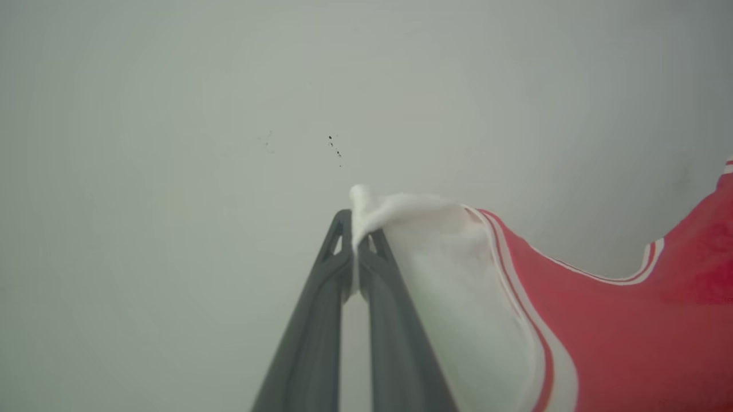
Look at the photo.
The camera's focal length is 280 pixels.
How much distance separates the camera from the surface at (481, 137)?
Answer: I'd estimate 51.1 cm.
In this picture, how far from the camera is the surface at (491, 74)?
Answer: Its depth is about 49.5 cm.
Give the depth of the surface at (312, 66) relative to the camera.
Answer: The surface at (312, 66) sits about 45.0 cm away.
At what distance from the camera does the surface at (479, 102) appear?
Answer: About 50.1 cm.
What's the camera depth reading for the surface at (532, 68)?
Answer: Around 50.0 cm.
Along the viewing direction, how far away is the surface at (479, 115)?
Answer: The depth is 50.4 cm.
